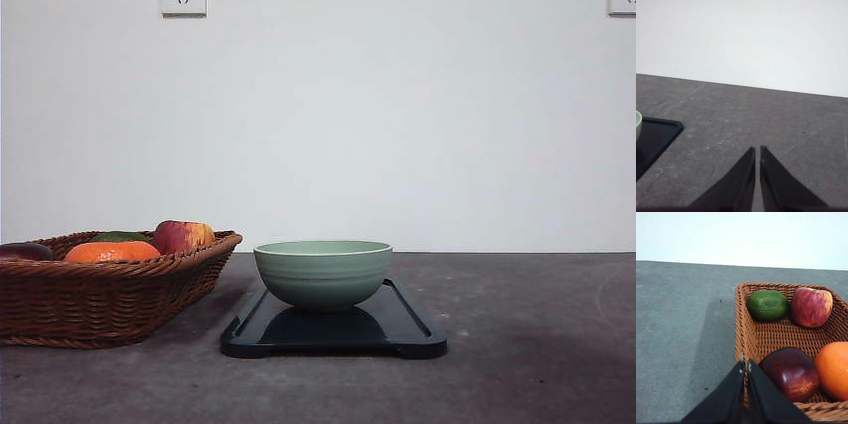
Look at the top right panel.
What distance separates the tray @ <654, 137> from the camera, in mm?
Looks like 413 millimeters.

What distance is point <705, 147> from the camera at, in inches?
16 inches or so.

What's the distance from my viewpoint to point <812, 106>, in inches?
24 inches, roughly.

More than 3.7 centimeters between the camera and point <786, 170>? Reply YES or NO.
YES

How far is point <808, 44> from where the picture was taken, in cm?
It's about 65 centimeters away.

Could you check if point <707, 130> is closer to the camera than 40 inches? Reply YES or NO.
YES

